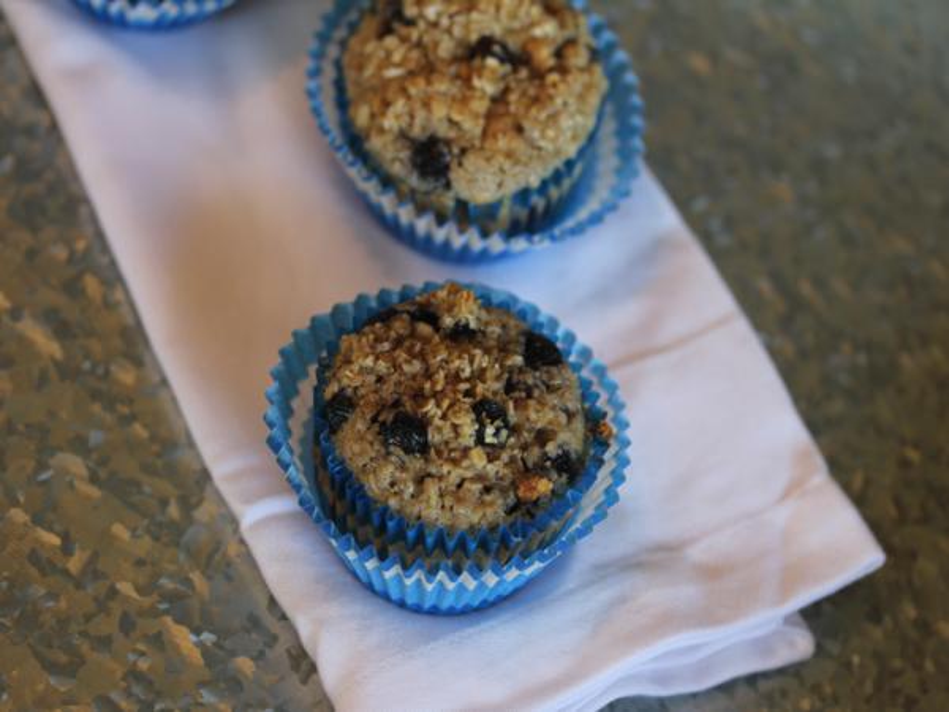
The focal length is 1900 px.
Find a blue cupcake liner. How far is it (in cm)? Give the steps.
Pixel: (378, 556)
Edges: (268, 397), (565, 549)
Apparent span = sqrt((565 - 268)**2 + (549 - 397)**2) = 334 px
Physical span ~ 7.3 cm
Depth = focal length * physical span / apparent span = 1900 * 7.3 / 334 = 41.5 cm
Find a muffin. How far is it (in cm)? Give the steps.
Pixel: (483, 426)
Edges: (271, 375), (619, 496)
Apparent span = sqrt((619 - 271)**2 + (496 - 375)**2) = 368 px
Physical span ~ 8.0 cm
Depth = focal length * physical span / apparent span = 1900 * 8.0 / 368 = 41.3 cm
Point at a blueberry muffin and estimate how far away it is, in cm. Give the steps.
Pixel: (454, 412)
Edges: (334, 358), (581, 469)
Apparent span = sqrt((581 - 334)**2 + (469 - 358)**2) = 271 px
Physical span ~ 5.8 cm
Depth = focal length * physical span / apparent span = 1900 * 5.8 / 271 = 40.7 cm
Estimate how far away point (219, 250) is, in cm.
46.4
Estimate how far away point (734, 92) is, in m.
0.537
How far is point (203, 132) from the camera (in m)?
0.485
